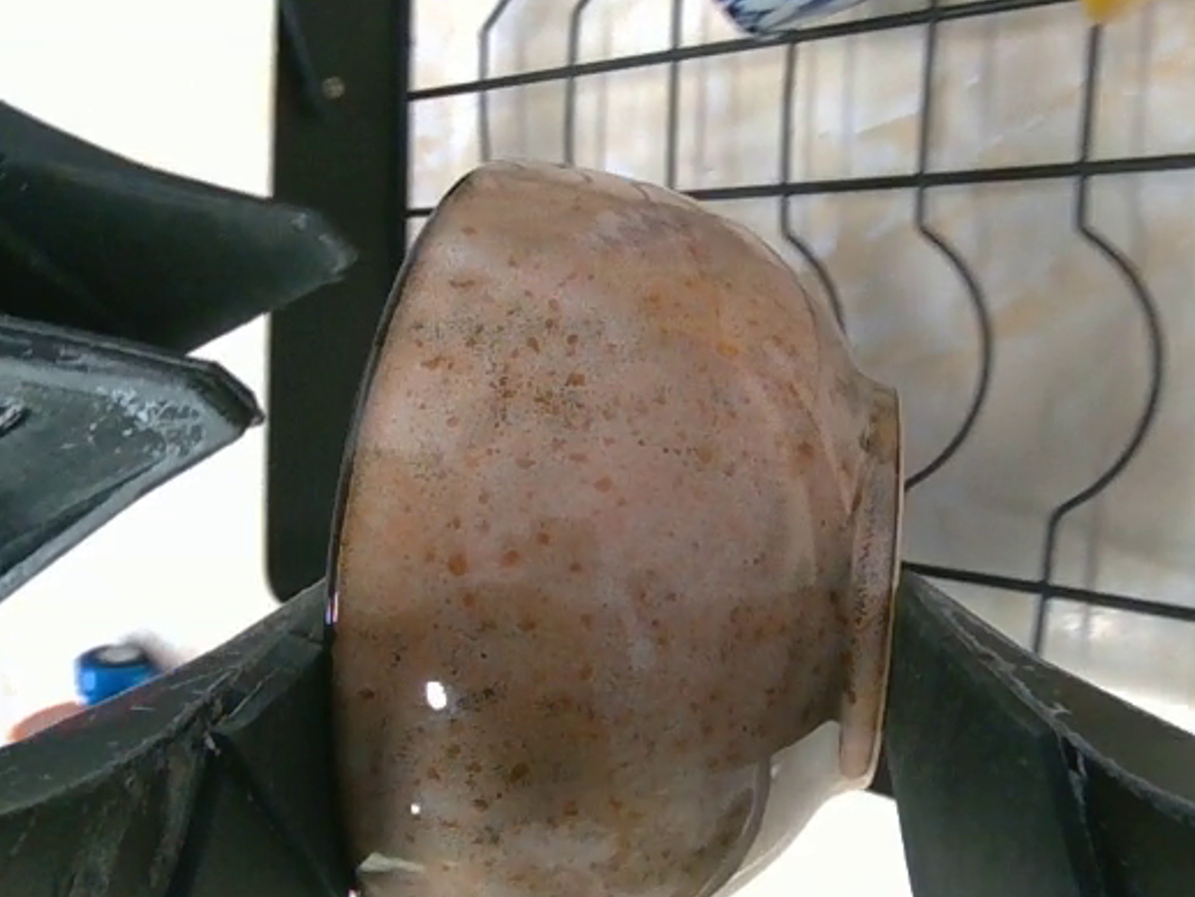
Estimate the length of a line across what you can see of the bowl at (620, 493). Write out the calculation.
Physical size ≈ 6.9 cm
Edge pixels: (335, 547), (893, 590)
Size in pixels = √((893 - 335)² + (590 - 547)²) = 560 px
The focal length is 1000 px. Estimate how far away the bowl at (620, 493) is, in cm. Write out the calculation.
Depth = focal length · physical size / size in pixels = 1000 · 6.9 / 560 = 12.3 cm
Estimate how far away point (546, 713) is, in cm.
10.9
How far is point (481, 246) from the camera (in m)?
0.12
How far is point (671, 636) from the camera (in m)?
0.11
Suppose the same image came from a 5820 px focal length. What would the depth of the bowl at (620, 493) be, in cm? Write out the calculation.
Depth = focal length · physical size / size in pixels = 5820 · 6.9 / 560 = 71.7 cm
